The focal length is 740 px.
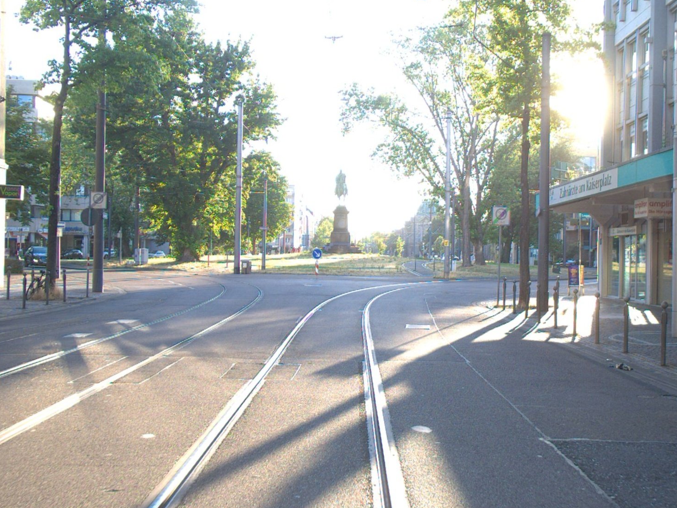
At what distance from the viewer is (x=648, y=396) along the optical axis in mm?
8554

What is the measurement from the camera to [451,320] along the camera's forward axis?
18.2m

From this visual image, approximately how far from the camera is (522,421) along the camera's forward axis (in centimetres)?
700

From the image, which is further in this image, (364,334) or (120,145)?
(120,145)

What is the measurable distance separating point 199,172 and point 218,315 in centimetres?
4790

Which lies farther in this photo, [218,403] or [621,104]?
[621,104]

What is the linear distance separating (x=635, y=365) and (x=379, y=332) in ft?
18.1

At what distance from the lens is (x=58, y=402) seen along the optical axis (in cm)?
783

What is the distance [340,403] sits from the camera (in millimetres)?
7758

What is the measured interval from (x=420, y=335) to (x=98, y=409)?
8536mm

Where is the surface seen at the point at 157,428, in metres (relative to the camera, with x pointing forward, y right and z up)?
(6.66, -1.58, -1.47)

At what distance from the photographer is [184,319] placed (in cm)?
1744

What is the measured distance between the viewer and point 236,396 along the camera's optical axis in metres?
8.28

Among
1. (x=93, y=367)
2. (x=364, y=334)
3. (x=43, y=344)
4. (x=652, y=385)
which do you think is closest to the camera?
(x=652, y=385)

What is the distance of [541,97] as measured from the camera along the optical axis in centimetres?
2248

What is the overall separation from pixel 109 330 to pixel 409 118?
49.1 metres

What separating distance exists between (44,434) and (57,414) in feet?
2.47

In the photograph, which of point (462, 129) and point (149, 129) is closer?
point (149, 129)

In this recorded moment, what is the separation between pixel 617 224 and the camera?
27.2 metres

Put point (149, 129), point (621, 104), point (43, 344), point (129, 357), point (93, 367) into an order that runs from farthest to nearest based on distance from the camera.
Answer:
point (149, 129), point (621, 104), point (43, 344), point (129, 357), point (93, 367)

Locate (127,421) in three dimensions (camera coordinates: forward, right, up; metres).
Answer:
(6.93, -1.92, -1.45)

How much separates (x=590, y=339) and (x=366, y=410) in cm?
834

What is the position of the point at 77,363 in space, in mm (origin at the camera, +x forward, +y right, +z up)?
(10519, -3603, -1443)
